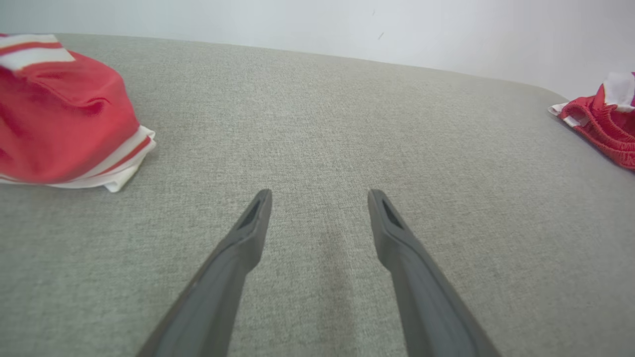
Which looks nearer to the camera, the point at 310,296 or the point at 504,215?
the point at 310,296

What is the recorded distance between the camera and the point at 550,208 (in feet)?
0.61

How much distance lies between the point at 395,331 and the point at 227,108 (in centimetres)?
17.7

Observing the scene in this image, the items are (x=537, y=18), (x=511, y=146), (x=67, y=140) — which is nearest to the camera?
(x=67, y=140)

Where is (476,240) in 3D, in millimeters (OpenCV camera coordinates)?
(101, 43, 149)

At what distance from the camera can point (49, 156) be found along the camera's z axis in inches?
3.89

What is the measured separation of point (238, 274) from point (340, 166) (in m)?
0.11

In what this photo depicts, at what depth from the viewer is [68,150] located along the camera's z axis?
102 mm

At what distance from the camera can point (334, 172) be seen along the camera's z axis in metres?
0.16

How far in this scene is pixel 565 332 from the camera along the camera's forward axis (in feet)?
0.42

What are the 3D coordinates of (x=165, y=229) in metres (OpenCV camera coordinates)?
(-0.072, 0.028, 0.115)

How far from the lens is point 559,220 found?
17.9 centimetres

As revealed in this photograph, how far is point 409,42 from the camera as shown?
0.53m

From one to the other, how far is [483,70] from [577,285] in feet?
2.12

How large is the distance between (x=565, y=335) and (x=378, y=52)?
0.54 metres

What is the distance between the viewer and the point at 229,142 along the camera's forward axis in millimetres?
160

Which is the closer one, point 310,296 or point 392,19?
point 310,296

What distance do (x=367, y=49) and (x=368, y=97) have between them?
13.41 inches

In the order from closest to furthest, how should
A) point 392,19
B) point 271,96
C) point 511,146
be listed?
point 271,96
point 511,146
point 392,19

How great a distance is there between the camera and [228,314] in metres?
0.07

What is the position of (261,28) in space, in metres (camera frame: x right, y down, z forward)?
(-0.099, -0.264, 0.444)

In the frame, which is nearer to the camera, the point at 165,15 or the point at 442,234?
the point at 442,234

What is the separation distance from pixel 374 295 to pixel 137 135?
0.462 feet
